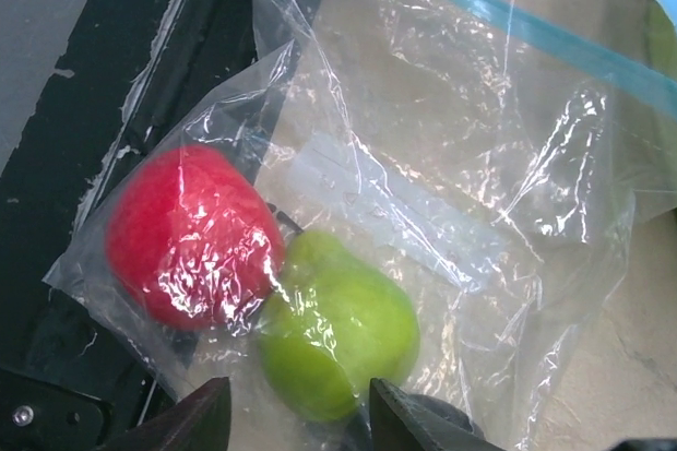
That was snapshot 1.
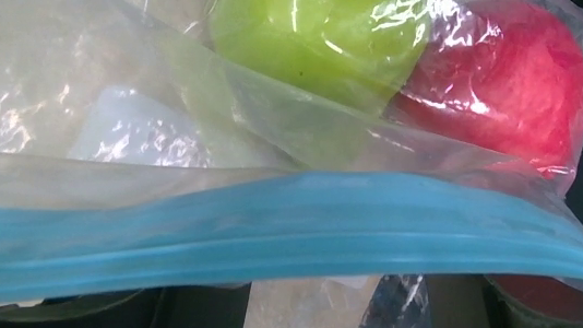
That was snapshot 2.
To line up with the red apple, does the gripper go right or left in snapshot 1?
left
